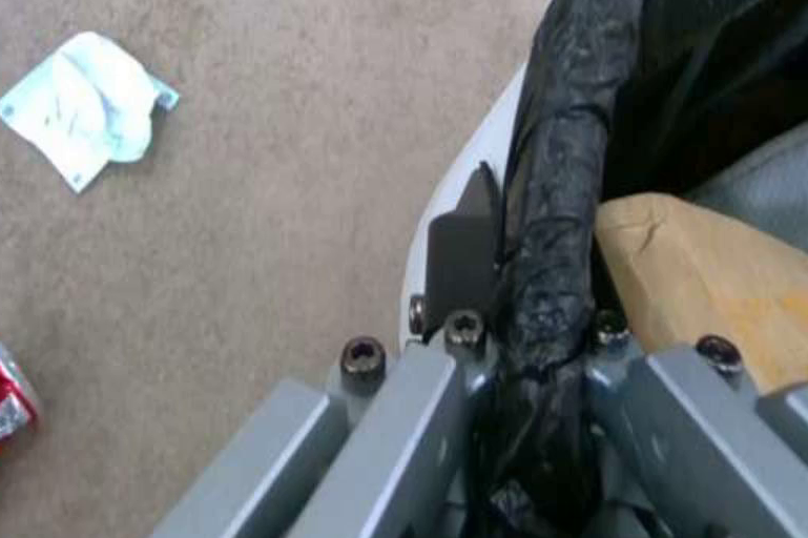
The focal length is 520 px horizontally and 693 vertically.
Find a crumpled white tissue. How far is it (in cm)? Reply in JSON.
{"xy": [89, 105], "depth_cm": 42.8}
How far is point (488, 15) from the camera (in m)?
0.592
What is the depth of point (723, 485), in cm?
6.9
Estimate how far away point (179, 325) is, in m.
0.403
